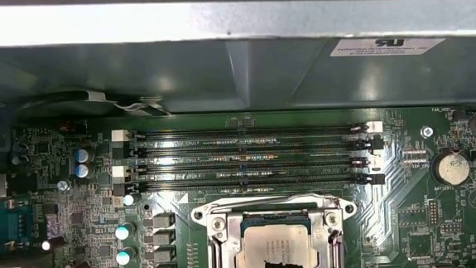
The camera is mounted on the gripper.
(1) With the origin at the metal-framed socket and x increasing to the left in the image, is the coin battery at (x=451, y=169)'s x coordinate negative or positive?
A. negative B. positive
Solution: A.
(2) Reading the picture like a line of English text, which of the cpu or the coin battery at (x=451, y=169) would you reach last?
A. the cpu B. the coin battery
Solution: B.
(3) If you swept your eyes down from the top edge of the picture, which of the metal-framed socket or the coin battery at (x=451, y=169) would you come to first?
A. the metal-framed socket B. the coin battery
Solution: B.
